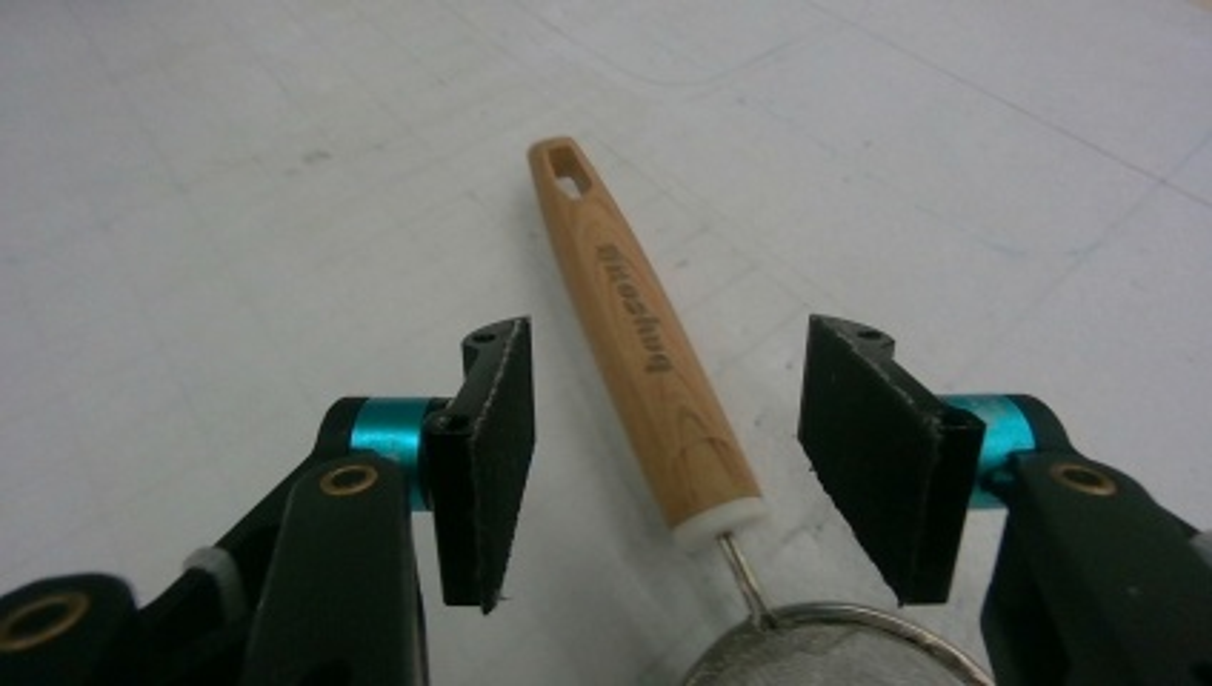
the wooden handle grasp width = 2.1 centimeters.
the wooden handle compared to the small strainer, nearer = The small strainer.
